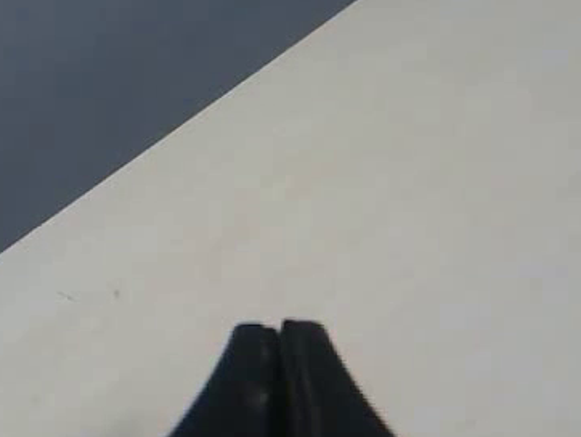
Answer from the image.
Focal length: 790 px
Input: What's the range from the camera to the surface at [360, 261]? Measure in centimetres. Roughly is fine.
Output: I'd estimate 43 centimetres.
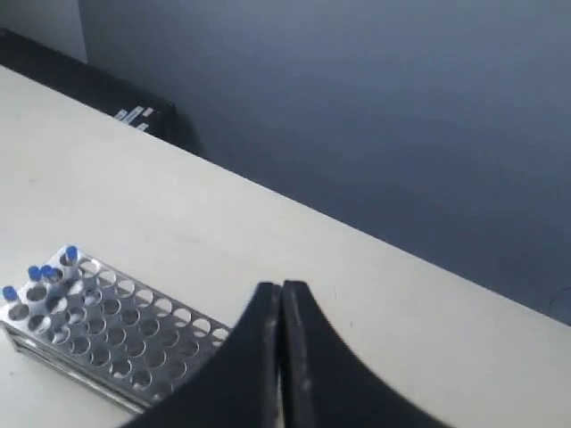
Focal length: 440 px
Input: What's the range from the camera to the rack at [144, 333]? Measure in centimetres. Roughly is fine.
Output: I'd estimate 50 centimetres.
